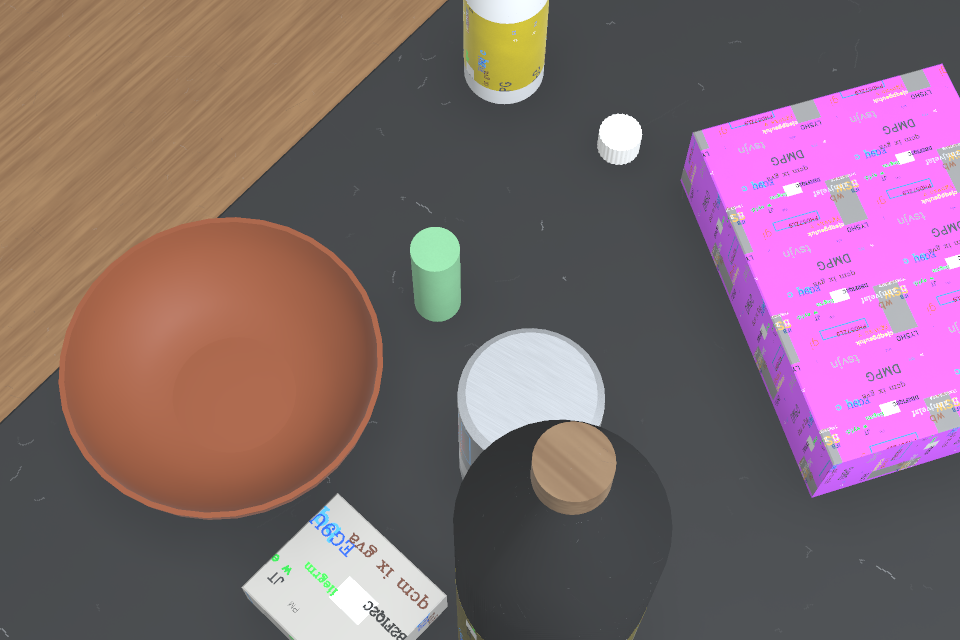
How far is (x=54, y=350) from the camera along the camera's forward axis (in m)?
1.809

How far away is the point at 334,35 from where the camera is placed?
1981mm

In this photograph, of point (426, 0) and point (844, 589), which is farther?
point (426, 0)

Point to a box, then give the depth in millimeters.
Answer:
[344,583], 825 millimeters

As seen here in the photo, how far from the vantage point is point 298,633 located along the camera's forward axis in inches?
32.06

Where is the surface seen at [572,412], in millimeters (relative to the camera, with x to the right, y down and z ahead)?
(46, 46, 776)

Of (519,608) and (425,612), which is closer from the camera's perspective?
(519,608)

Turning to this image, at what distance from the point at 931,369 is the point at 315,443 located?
33.8 centimetres

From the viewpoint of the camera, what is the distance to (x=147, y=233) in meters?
1.869

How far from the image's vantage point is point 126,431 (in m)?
0.871

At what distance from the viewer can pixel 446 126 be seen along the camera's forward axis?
96.7cm

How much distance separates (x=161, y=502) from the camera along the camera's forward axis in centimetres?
83.2

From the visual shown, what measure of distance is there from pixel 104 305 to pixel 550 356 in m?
0.262

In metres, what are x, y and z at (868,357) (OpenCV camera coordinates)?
(0.209, 0.020, 0.842)

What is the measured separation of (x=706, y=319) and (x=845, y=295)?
0.091m

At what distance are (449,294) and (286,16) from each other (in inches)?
46.88

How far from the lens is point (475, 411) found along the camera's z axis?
2.545 feet

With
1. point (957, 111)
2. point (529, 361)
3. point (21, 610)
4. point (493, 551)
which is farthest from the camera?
point (957, 111)
